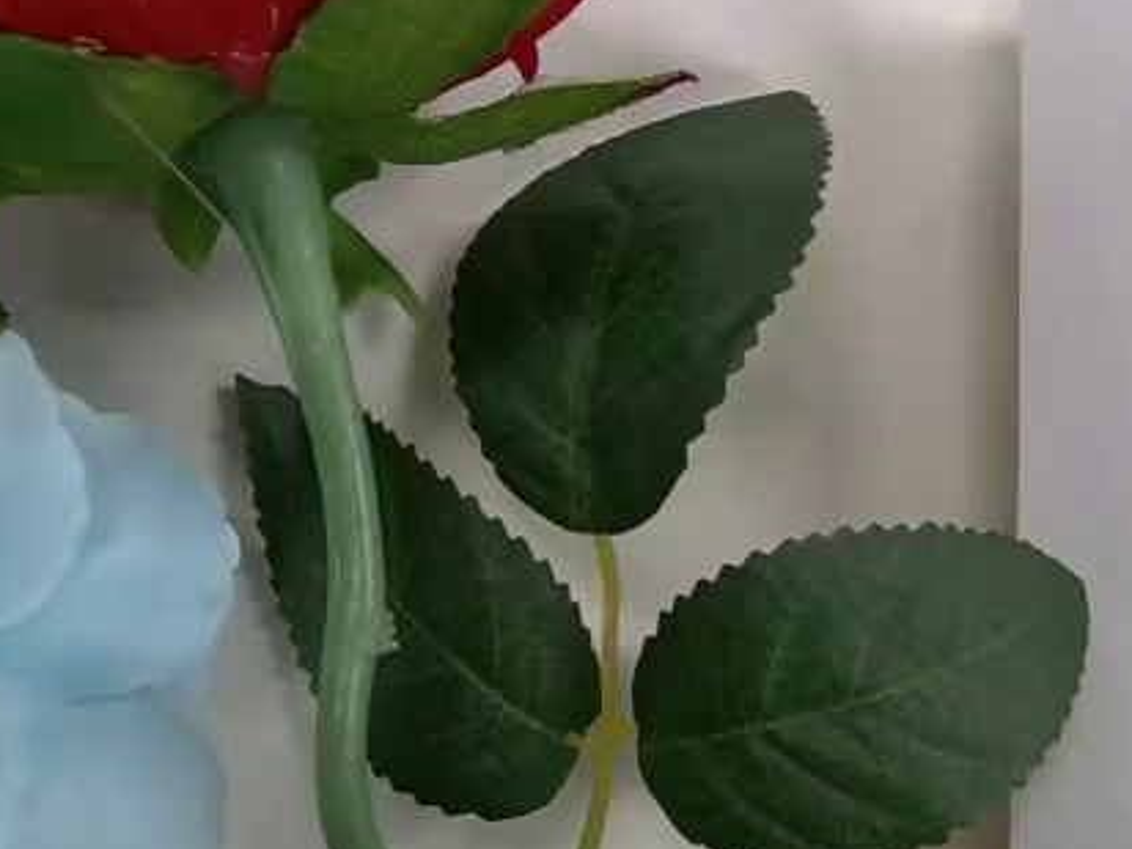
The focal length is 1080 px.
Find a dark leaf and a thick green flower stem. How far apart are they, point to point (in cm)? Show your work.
Dark leaf: pixel (842, 699), depth ≈ 10.4 cm
Thick green flower stem: pixel (265, 179), depth ≈ 9.2 cm
Difference in the image plane ≈ 7.0 cm
Depth difference = 10.4 − 9.2 = 1.2 cm
Total distance = √(difference in the image plane² + depth difference²) = √(7.0² + 1.2²) = 7.1 cm
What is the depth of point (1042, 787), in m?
0.12
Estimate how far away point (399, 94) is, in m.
0.09
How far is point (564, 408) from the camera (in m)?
0.12
